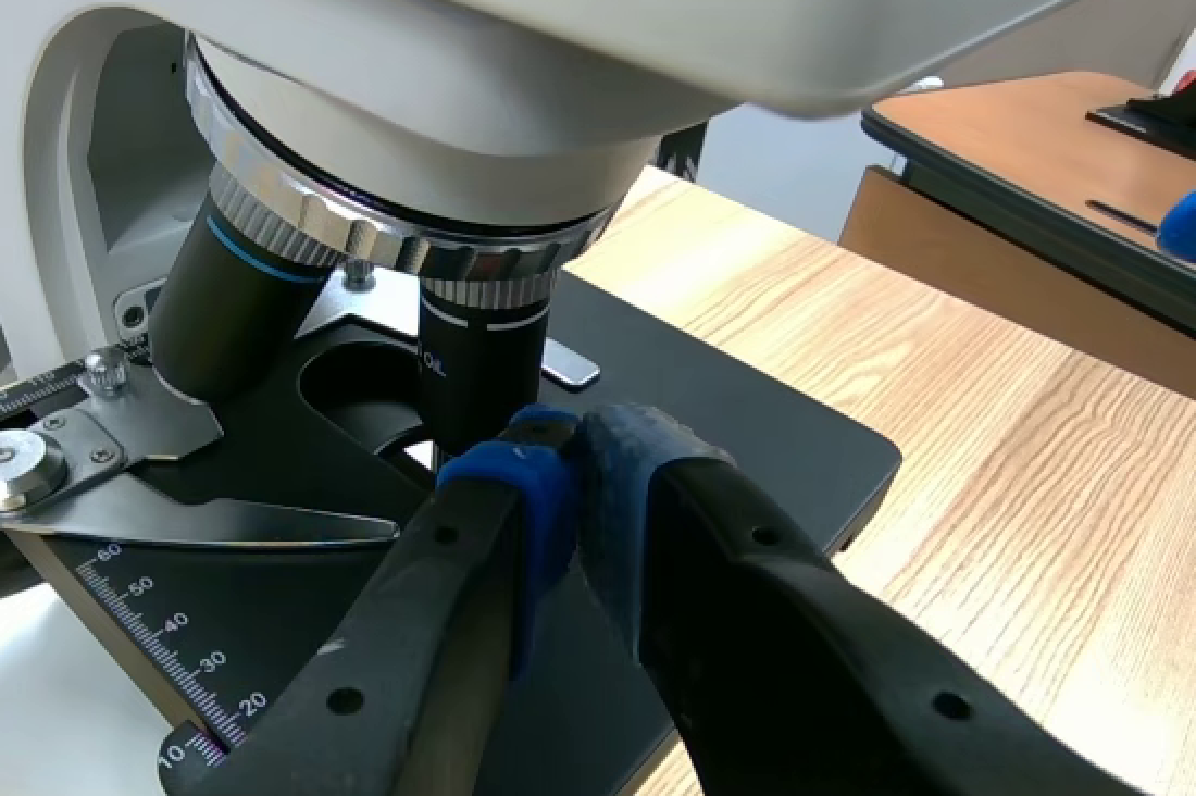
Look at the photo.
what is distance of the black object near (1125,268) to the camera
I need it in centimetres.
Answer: 74.7 cm
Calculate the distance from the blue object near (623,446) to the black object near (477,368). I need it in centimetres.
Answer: 3.2 cm
